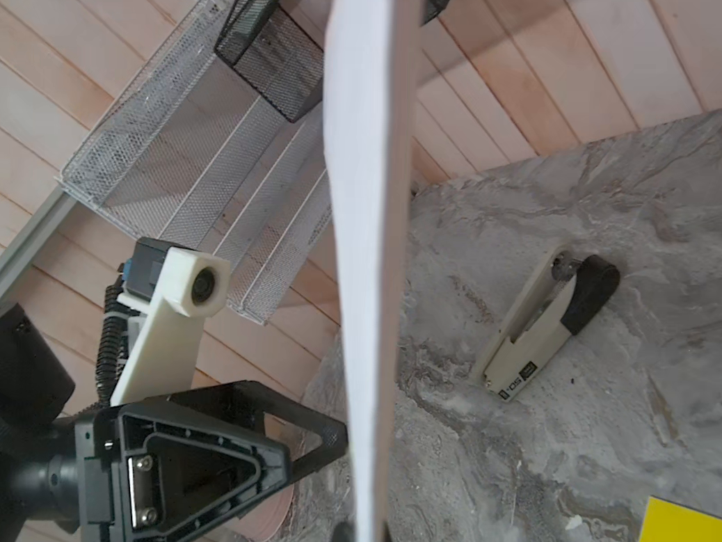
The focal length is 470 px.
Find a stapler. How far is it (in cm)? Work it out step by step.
Location: (567, 290)
Endpoints: (491, 390), (594, 254)
Size in pixels = sqrt((594 - 491)^2 + (390 - 254)^2) = 171 px
Physical size: about 14.3 cm
Depth = focal length * physical size / size in pixels = 470 * 14.3 / 171 = 39.3 cm
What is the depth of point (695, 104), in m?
0.46
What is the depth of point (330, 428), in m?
0.25
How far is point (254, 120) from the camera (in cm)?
62.9
